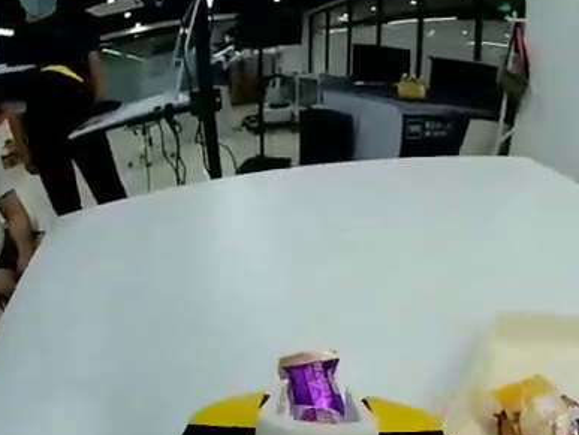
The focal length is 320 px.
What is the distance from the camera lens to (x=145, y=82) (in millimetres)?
4586

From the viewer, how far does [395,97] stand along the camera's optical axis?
1.994 m

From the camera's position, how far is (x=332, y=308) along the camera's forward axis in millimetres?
252

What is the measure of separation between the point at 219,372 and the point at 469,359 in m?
0.185

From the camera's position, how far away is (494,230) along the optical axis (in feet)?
1.181

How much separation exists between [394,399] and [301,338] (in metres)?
0.083

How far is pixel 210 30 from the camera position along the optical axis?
69.1 cm

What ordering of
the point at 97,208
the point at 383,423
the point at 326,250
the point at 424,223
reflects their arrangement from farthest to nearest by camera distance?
the point at 97,208 > the point at 424,223 > the point at 326,250 > the point at 383,423

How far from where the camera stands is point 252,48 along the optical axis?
7.868 ft

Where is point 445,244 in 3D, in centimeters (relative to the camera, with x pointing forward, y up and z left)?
(33.5, -2.8, -18.0)

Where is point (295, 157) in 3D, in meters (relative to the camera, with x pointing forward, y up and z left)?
(3.192, 0.612, -0.058)

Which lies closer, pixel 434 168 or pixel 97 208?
pixel 97 208

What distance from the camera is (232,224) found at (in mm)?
387

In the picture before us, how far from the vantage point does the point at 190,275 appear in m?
0.298

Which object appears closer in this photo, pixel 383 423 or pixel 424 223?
pixel 383 423

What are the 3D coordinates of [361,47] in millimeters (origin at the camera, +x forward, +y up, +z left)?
(2456, 1526, -600)

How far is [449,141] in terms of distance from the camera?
6.598 feet

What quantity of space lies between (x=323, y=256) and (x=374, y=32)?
16.865ft

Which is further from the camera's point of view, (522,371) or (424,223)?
(424,223)

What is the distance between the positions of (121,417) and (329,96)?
283.0 centimetres

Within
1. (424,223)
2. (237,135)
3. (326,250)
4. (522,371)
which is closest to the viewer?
(522,371)

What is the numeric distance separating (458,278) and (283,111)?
14.749 feet

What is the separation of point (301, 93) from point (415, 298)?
499.4 cm
